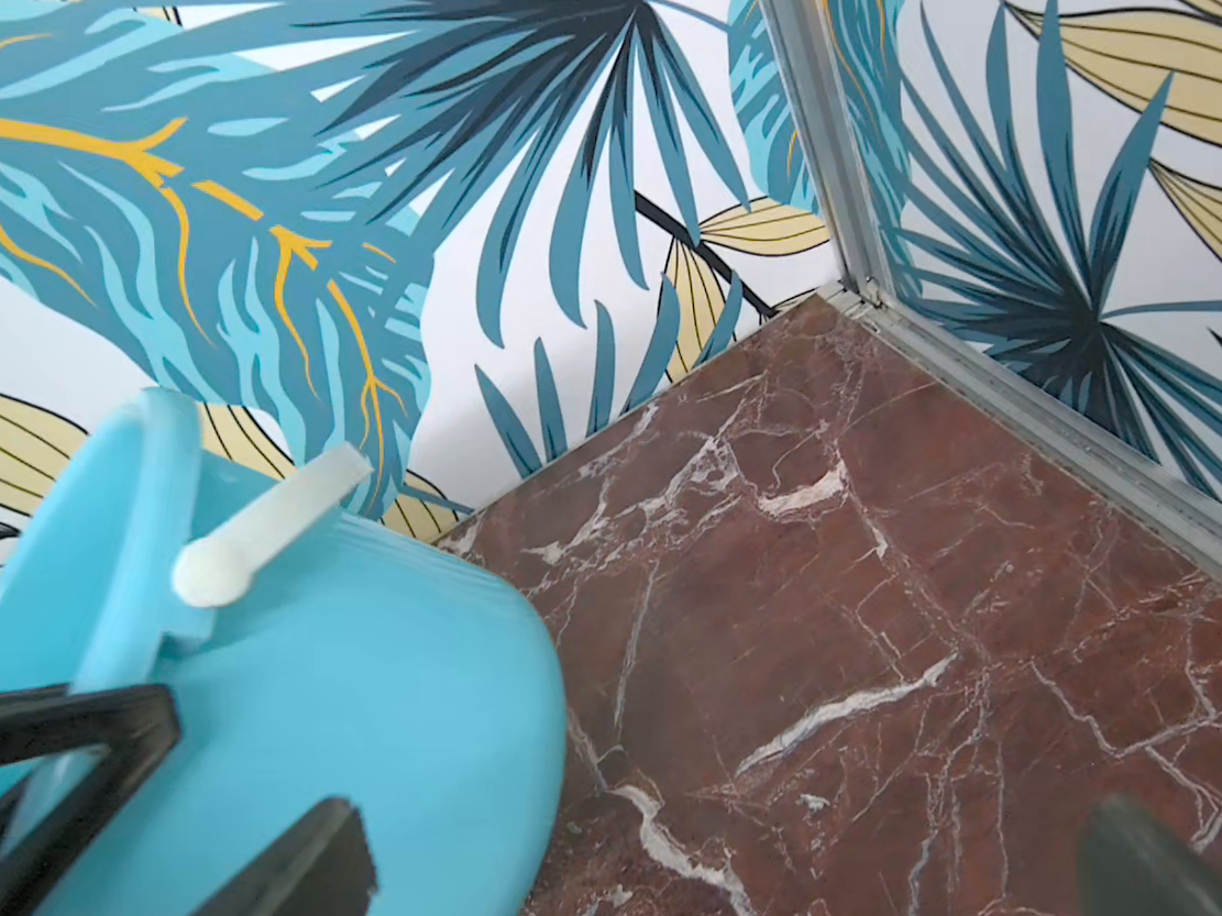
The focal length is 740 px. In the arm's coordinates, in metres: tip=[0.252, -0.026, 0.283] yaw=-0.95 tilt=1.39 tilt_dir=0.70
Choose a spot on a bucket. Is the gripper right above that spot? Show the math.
Bucket: pixel (323, 710)
Spot straight below the gripper: below the image
Error right in the image ≈ -0.153 m
Error up in the image ≈ 0.081 m
Image right, in the arm's axes = (cos(yaw), sin(yaw)) = (cos(-0.95), sin(-0.95)) = (0.582, -0.813)
Image up, in the arm's axes = (-sin(yaw), cos(yaw)) = (0.813, 0.582)
Move = error right × image right + error up × image up = -0.153 × (0.582, -0.813) + 0.081 × (0.813, 0.582) = (-0.023, 0.172) m
Goal = tip + move = (0.252, -0.026) + (-0.023, 0.172) = (0.229, 0.146) m
Length of the move = √((-0.023)² + 0.172²) = 0.174 m
Lined up (within 0.02 m)? 0.174 ≥ 0.02, so no
